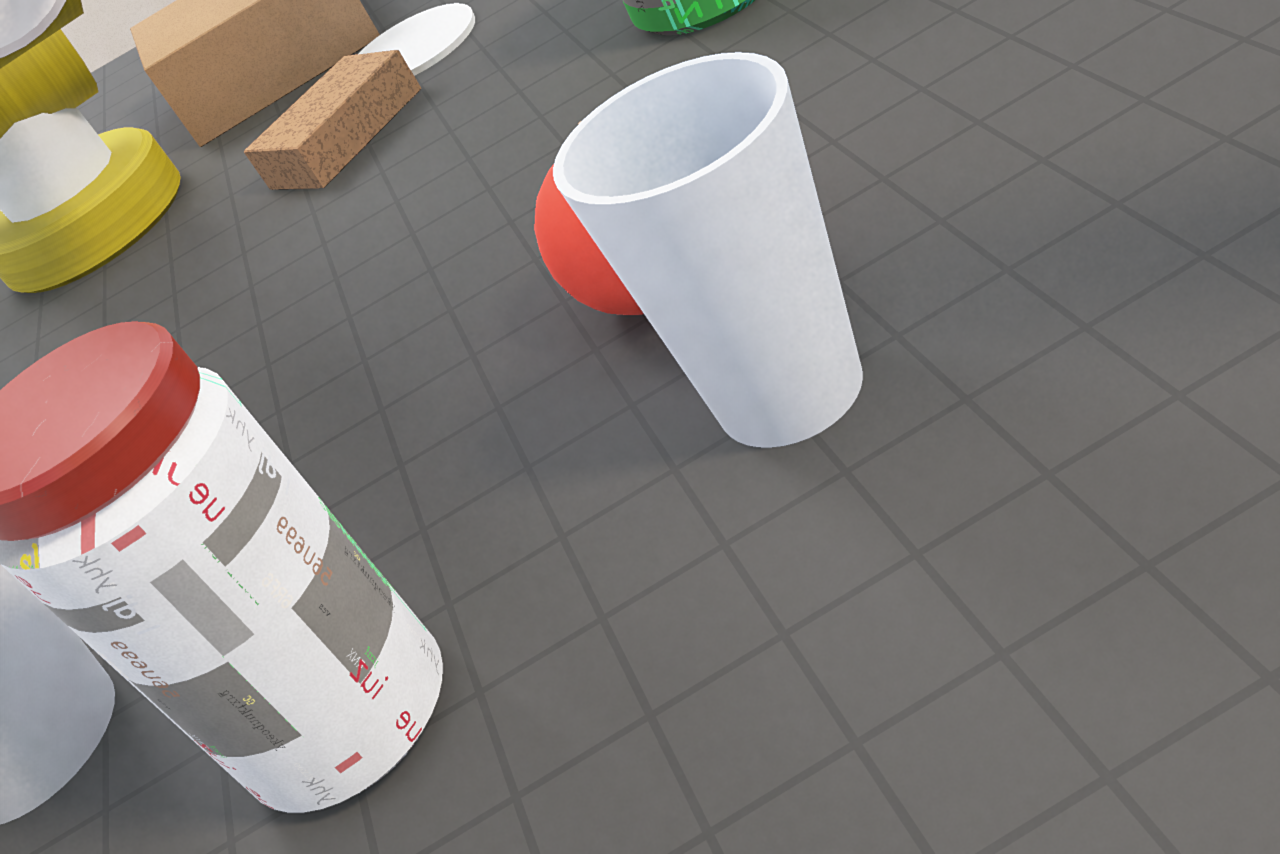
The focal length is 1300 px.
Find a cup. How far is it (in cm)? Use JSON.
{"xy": [721, 240], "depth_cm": 33.8}
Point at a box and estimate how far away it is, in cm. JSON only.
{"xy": [333, 121], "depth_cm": 68.5}
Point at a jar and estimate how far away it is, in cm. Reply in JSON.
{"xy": [208, 569], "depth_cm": 30.6}
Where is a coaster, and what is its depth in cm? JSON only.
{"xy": [426, 35], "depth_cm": 77.9}
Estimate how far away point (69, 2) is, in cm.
54.8
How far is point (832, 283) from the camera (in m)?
0.373
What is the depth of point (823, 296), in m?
0.368
